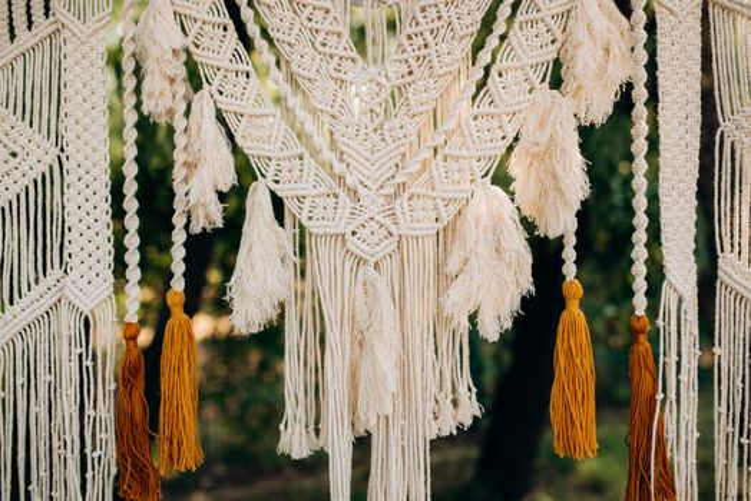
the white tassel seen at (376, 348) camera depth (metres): 0.919
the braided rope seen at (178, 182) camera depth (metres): 0.927
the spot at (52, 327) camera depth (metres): 0.948
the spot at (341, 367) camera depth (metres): 0.938
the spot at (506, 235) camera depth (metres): 0.926
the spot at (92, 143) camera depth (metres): 0.935
